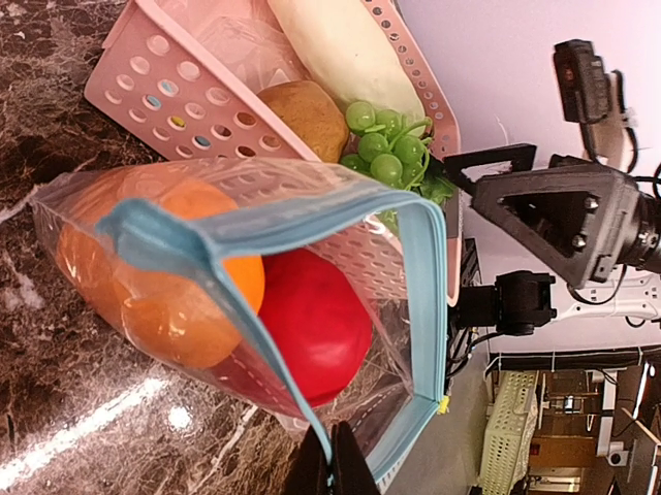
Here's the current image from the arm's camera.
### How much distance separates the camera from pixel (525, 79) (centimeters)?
Pixel (525, 79) sits about 51.0 cm away.

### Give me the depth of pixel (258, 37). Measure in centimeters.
It's about 22.7 cm away.

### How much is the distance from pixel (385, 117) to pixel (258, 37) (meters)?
Roughly 0.113 m in a straight line.

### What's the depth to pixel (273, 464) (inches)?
It's about 8.1 in away.

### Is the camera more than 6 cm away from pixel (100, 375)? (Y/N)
Y

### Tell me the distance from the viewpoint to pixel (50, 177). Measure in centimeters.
Pixel (50, 177) sits about 12.3 cm away.

